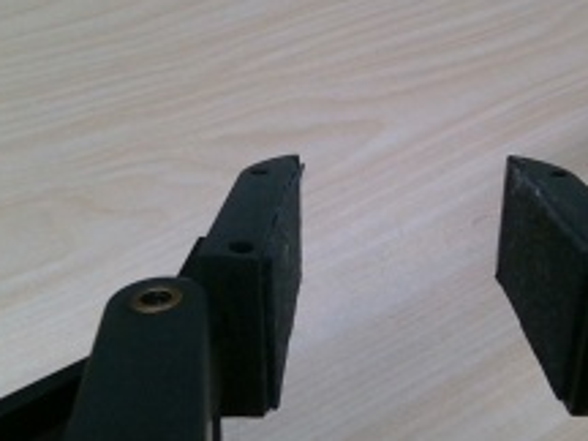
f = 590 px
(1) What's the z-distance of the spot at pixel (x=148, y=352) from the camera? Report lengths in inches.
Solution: 2.7 in
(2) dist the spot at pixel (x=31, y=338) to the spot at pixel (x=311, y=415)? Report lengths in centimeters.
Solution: 8.8 cm
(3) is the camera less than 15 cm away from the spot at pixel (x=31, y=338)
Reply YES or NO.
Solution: NO
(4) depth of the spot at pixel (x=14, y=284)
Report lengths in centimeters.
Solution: 19.9 cm
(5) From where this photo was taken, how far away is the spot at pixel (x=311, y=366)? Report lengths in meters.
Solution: 0.183 m
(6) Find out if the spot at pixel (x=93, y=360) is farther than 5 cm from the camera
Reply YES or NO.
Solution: YES
